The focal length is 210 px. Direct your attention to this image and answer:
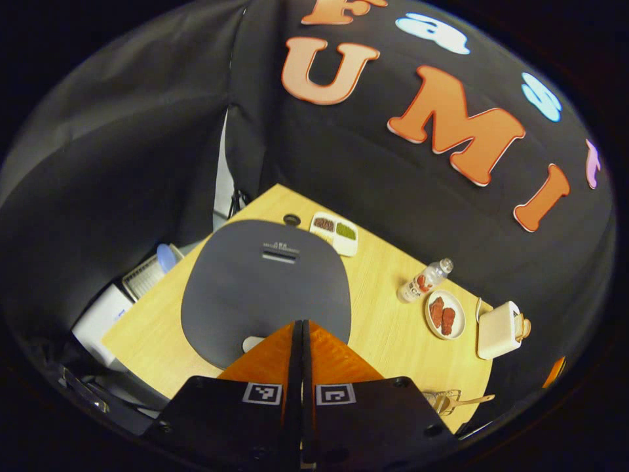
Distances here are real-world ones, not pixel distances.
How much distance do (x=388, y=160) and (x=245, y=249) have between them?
535mm

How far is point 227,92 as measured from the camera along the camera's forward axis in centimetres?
61.8

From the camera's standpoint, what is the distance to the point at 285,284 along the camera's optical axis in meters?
0.265

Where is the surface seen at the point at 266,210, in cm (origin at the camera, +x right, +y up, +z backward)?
(-16.5, 10.3, -71.1)

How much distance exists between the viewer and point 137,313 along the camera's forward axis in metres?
0.310

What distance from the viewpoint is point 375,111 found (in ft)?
1.648

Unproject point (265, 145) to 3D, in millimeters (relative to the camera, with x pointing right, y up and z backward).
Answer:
(-219, 479, -867)

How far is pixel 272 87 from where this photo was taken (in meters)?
0.619

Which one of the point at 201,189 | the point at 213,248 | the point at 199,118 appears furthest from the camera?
the point at 201,189

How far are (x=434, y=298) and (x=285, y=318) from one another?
1.821 feet

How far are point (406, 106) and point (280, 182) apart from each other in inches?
26.39

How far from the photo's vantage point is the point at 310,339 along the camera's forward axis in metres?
0.114

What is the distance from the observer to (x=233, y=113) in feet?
2.396

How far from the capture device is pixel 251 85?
622 mm

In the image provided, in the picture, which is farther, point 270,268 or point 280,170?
point 280,170

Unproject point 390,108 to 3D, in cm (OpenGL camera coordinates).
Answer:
(22.6, 41.7, -47.1)

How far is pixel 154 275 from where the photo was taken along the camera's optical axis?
87.8 cm

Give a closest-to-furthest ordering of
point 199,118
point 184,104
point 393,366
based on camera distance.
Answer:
1. point 393,366
2. point 184,104
3. point 199,118

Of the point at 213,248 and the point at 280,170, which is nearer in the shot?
the point at 213,248

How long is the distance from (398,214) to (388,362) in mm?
541

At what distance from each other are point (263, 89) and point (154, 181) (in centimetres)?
60.5

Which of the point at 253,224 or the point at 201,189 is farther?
the point at 201,189

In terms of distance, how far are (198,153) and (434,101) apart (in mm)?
918
